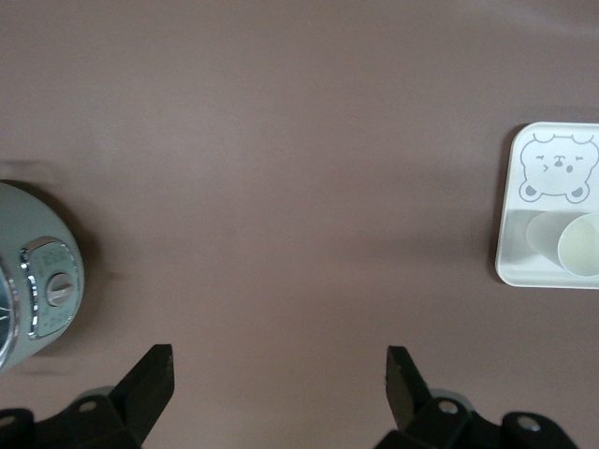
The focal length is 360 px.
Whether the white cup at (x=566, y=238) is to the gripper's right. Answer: yes
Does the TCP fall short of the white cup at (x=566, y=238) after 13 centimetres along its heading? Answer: yes
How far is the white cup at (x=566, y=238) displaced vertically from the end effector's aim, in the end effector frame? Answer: Viewed through the wrist-mounted camera, the white cup at (x=566, y=238) is displaced vertically from the gripper's boresight by 3.0 centimetres up.
